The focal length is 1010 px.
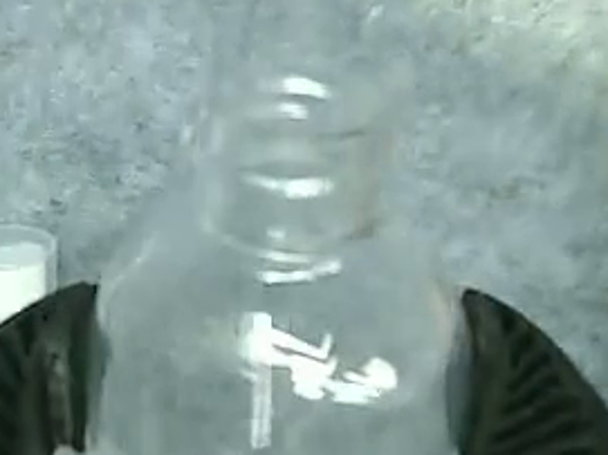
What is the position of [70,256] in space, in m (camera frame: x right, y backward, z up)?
(-0.043, -0.185, -0.005)

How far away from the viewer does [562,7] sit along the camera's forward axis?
6.76 inches

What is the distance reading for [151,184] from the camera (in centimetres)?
18.0

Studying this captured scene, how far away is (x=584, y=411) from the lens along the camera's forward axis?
106 mm

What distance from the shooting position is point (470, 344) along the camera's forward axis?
0.120 metres

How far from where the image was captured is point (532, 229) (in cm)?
18.9

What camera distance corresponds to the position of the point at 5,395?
0.341 feet

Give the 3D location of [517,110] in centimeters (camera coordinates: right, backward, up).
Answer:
(3.7, -17.9, 2.1)

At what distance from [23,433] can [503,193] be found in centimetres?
10.9

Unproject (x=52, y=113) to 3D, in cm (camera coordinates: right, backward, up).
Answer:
(-4.4, -17.3, 2.0)

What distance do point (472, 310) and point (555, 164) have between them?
0.068 meters

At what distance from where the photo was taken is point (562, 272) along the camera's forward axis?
7.61 inches

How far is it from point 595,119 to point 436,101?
2.8 cm

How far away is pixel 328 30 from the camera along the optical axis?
0.559 feet

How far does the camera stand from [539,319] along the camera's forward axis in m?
0.197
